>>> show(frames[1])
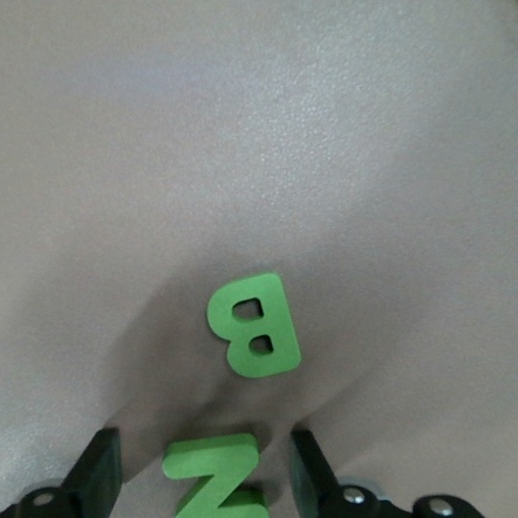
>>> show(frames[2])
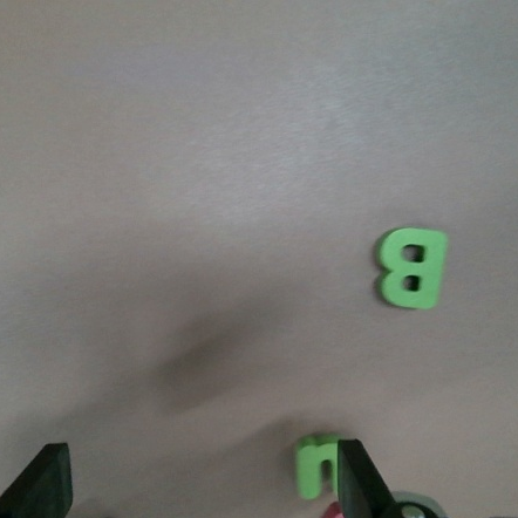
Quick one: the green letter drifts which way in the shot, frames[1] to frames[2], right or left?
right

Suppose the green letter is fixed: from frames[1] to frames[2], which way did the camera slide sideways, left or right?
left

